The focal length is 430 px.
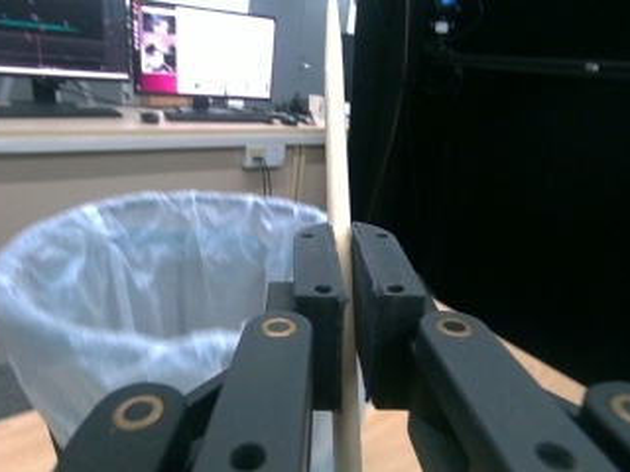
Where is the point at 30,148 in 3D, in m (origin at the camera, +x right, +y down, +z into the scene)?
(-0.847, -0.261, 1.229)

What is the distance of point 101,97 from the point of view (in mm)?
1775

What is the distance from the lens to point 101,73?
161.4 centimetres

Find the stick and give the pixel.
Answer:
(333, 126)

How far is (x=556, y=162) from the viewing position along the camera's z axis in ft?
4.234

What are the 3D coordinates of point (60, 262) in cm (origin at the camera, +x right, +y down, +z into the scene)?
(-17.3, 1.8, 28.1)

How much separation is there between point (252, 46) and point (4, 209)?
1.188m

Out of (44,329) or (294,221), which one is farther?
(294,221)

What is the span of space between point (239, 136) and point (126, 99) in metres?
0.579

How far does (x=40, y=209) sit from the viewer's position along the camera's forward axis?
4.339ft

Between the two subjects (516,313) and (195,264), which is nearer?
(195,264)

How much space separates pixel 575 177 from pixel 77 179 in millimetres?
1522

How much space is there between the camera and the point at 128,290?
0.345 meters

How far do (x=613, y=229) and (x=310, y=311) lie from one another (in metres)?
1.366

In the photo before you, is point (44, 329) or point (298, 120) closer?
point (44, 329)

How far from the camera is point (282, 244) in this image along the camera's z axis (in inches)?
14.69

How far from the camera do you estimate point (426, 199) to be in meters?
1.796

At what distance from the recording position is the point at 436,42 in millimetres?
1532
